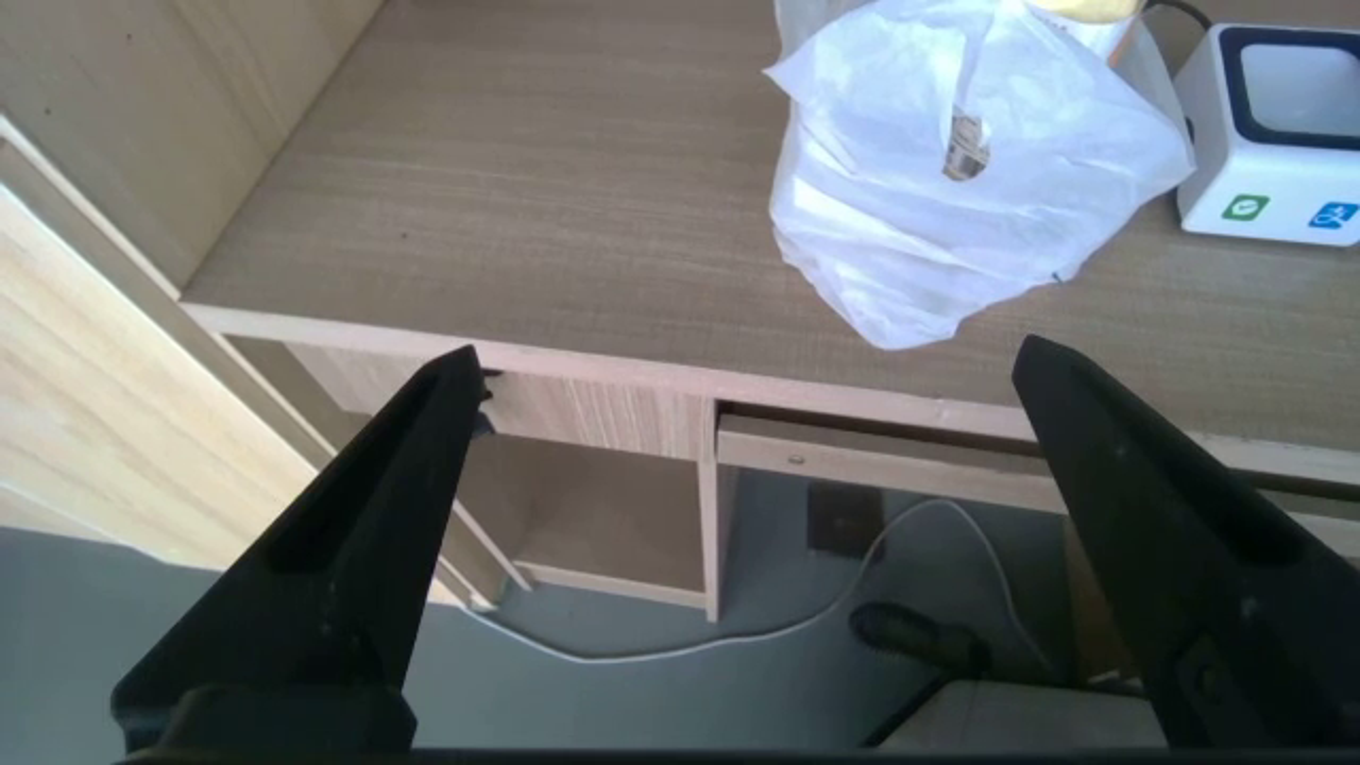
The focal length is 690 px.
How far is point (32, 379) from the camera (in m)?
0.50
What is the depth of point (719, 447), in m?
0.48
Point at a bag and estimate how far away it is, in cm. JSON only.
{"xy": [980, 151], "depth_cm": 28.6}
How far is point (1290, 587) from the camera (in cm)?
7.4
